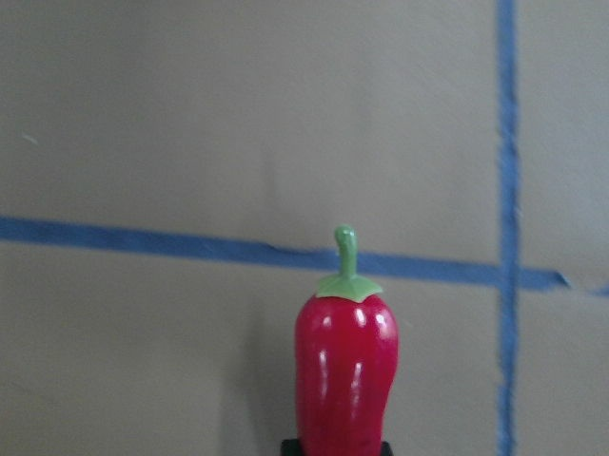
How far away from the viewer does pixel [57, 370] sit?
18.9 centimetres.
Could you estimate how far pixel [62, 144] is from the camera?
19.2 centimetres.
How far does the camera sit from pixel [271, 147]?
19.9 centimetres.
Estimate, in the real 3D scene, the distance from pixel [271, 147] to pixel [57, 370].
13.3 centimetres.
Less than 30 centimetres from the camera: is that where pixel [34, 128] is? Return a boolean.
True
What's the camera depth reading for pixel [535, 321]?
20.5 centimetres.
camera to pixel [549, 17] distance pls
21.4 centimetres.
